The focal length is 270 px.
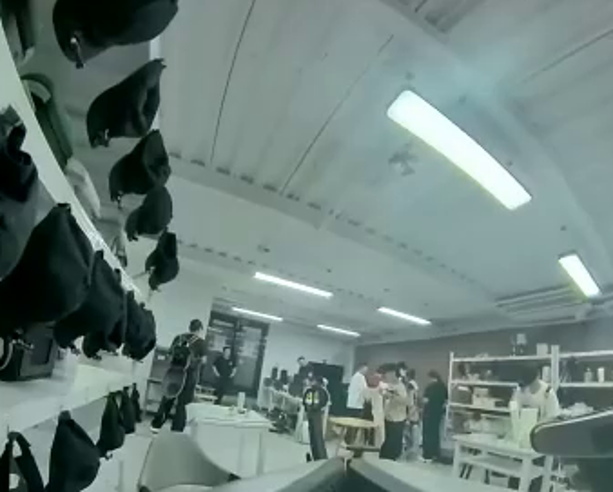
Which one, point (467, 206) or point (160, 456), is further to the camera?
point (467, 206)

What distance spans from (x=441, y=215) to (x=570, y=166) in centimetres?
123.7

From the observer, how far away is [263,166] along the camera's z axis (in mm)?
2539

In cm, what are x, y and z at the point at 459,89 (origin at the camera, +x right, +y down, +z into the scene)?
(85.0, -97.1, 145.9)

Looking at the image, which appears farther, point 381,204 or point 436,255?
point 436,255

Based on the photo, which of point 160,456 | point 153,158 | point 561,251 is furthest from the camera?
point 561,251

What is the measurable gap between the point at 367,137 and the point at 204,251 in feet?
10.366

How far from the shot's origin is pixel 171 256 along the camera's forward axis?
1.401 m

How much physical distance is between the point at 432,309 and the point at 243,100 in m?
4.174

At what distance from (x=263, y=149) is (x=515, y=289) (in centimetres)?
395.0

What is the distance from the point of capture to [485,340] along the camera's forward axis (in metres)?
3.997

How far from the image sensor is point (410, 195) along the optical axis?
246.0cm

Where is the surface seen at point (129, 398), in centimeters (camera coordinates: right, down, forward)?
(-89.2, 67.7, 108.7)

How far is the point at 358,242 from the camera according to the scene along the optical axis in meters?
3.004

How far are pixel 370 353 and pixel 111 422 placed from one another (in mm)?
4671

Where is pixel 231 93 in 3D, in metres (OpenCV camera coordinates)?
(-0.526, -1.078, 1.907)

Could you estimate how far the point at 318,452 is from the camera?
46.15 inches

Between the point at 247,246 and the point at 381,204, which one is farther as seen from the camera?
the point at 247,246

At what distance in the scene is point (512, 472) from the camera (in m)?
1.256

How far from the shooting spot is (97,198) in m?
0.900

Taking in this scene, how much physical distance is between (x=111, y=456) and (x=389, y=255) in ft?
9.876

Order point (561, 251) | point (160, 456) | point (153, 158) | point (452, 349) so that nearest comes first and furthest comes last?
1. point (153, 158)
2. point (160, 456)
3. point (561, 251)
4. point (452, 349)

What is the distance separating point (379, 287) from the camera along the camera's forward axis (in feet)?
14.634
